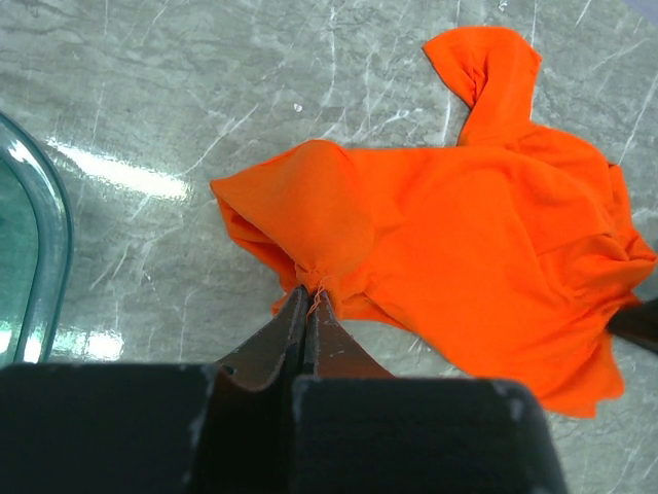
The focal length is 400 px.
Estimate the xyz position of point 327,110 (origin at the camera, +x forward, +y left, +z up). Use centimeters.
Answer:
(34.4, 0.0, 11.9)

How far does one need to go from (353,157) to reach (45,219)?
8.69 inches

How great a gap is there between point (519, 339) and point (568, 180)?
165 mm

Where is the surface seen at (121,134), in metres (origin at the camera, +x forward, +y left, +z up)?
(0.287, 0.148, 0.083)

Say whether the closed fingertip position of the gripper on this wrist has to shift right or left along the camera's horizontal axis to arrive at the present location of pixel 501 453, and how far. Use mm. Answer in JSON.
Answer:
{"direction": "right", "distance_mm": 19}

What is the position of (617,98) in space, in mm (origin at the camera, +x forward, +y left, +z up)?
(479, -349, 182)

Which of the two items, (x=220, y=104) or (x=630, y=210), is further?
(x=630, y=210)

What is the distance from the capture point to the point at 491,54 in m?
0.392

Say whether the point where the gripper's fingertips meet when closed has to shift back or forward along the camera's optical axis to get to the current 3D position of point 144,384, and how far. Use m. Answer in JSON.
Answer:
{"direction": "back", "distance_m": 0.116}

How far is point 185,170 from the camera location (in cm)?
30.4

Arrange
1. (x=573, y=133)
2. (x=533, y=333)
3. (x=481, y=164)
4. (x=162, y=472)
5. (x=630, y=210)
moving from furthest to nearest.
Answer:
1. (x=630, y=210)
2. (x=573, y=133)
3. (x=533, y=333)
4. (x=481, y=164)
5. (x=162, y=472)

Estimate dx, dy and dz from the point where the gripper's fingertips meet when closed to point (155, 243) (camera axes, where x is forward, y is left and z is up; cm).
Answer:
(15.0, 12.2, 2.2)

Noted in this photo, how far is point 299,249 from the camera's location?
242 mm

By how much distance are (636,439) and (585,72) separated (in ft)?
1.562

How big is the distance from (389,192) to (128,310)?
22.8cm

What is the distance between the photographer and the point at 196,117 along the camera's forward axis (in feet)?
1.001

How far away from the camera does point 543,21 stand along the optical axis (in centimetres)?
43.0

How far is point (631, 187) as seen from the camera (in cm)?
49.9

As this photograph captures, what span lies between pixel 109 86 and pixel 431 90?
0.274m

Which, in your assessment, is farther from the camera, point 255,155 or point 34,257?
point 255,155

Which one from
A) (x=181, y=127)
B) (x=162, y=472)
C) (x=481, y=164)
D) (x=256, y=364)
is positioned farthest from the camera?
(x=481, y=164)

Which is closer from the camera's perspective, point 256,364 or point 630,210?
point 256,364

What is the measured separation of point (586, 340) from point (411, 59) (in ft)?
1.149

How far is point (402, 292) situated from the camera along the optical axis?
35.1 cm

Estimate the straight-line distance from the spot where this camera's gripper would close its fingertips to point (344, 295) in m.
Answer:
0.177

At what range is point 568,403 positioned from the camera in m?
0.441

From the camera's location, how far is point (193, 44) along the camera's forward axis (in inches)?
11.87
